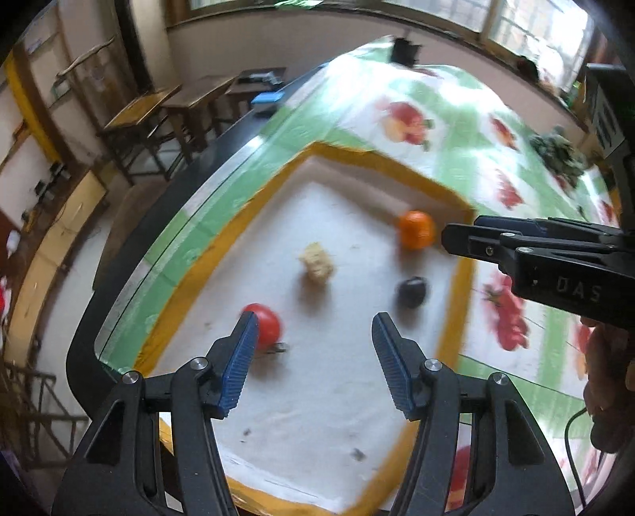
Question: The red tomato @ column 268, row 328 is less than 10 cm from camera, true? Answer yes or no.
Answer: No.

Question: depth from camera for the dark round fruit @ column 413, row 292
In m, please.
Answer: 0.184

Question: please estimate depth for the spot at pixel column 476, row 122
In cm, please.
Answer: 33.1

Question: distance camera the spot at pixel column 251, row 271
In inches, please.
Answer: 8.0

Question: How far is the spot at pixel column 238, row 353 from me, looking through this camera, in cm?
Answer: 8.7

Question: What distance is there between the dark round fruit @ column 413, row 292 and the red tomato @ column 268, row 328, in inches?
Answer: 4.5

